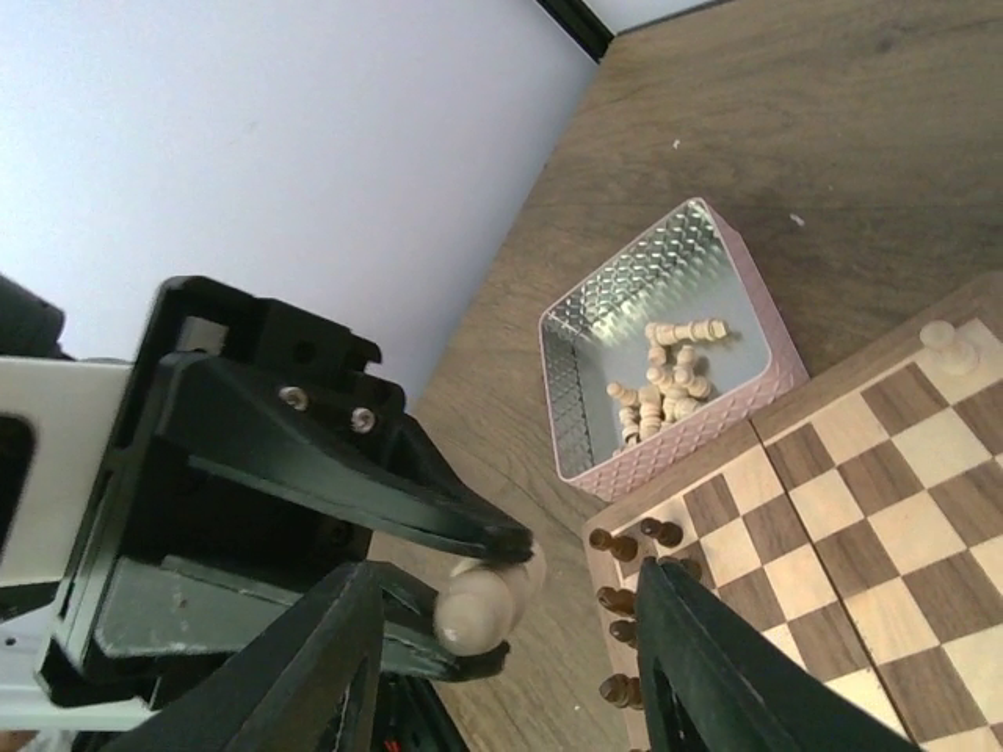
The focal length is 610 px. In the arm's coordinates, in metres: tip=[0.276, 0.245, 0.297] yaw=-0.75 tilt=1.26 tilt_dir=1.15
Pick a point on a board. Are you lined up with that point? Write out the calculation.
Board: at (840, 517)
Spot straight below the gripper: below the picture
Offset right in the picture ≈ -0.020 m
Offset up in the picture ≈ 0.108 m
Picture right, in the arm's axes = (cos(yaw), sin(yaw)) = (cos(-0.75), sin(-0.75)) = (0.732, -0.682)
Picture up, in the arm's axes = (-sin(yaw), cos(yaw)) = (0.682, 0.732)
Move = offset right × picture right + offset up × picture up = -0.020 × (0.732, -0.682) + 0.108 × (0.682, 0.732) = (0.059, 0.093) m
Goal = tip + move = (0.276, 0.245) + (0.059, 0.093) = (0.335, 0.338) m
Distance to move = √(0.059² + 0.093²) = 0.110 m
Lined up (within 0.02 m)? 0.110 ≥ 0.02, so no
